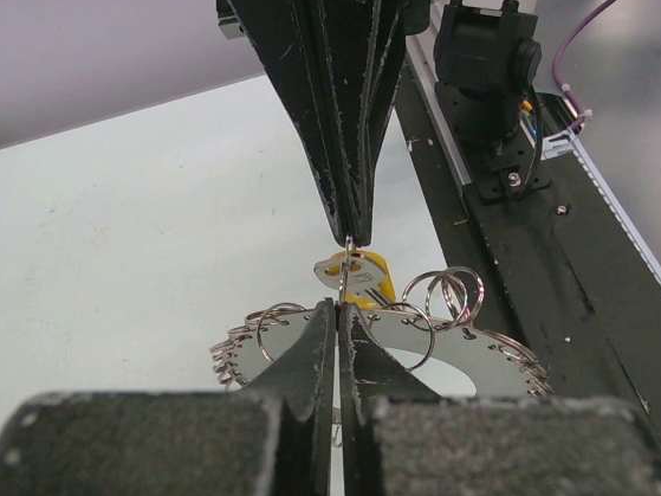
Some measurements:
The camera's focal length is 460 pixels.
Query: Depth of the spot at pixel (251, 15) from the viewer? Tell me briefly.
Result: Approximately 13.2 cm.
Query: Tell me the distance from the viewpoint to the spot at pixel (109, 384). Tell me briefly.
Result: I'd say 44.3 cm.
Query: In the actual world, the spot at pixel (232, 155) is how far from the spot at pixel (251, 15)? Tell me briefly.
Result: 48.5 cm
Query: Which one is more in the foreground, the spot at pixel (194, 39) or the spot at pixel (544, 200)? Tell me briefly.
Result: the spot at pixel (544, 200)
Query: How far back from the lens is the spot at pixel (141, 452)? Tell me briefly.
Result: I'd estimate 3.2 cm.
